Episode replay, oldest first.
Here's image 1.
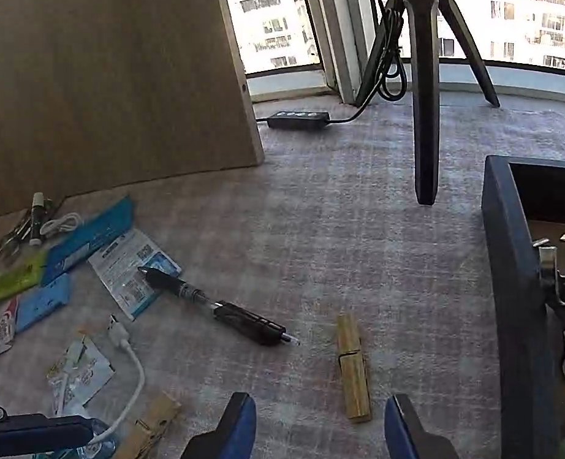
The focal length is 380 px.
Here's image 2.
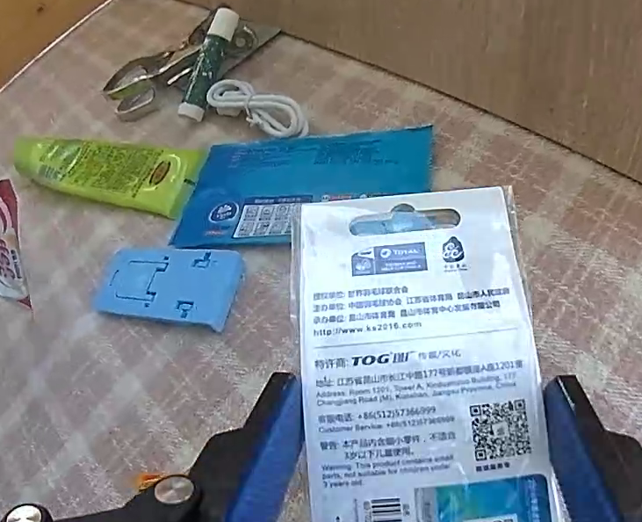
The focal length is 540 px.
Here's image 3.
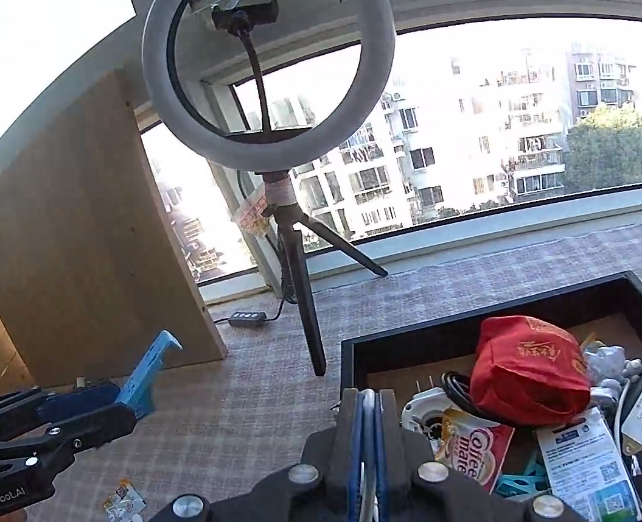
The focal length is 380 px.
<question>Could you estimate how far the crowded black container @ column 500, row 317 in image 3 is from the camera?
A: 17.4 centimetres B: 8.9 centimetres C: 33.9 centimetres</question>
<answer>C</answer>
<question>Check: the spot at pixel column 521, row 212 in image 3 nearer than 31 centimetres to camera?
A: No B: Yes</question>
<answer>A</answer>
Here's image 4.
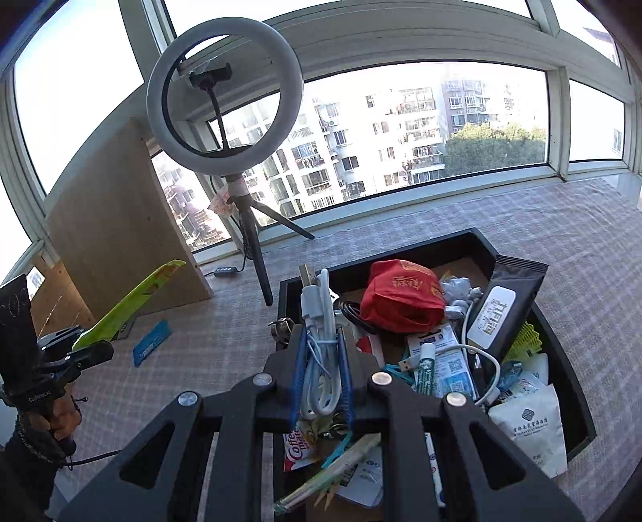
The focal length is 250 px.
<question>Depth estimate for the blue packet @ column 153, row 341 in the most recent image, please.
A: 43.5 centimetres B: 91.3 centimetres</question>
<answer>A</answer>
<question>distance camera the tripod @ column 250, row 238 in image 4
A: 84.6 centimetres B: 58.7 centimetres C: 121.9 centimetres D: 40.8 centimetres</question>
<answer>D</answer>
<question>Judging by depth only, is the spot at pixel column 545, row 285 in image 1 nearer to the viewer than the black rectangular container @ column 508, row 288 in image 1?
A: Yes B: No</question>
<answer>A</answer>
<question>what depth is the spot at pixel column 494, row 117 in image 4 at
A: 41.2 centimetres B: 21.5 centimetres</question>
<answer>A</answer>
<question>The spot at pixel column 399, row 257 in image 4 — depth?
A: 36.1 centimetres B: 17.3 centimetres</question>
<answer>A</answer>
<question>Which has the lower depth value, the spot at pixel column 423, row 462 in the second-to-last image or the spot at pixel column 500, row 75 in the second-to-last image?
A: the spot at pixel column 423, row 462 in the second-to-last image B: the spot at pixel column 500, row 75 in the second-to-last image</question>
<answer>A</answer>
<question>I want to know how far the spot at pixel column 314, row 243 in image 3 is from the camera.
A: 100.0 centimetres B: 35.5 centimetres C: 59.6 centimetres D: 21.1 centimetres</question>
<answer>C</answer>
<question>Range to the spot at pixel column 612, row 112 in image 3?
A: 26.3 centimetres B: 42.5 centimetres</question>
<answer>B</answer>
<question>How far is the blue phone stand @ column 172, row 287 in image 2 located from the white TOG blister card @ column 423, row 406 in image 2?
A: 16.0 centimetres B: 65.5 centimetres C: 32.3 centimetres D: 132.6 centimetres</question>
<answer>A</answer>
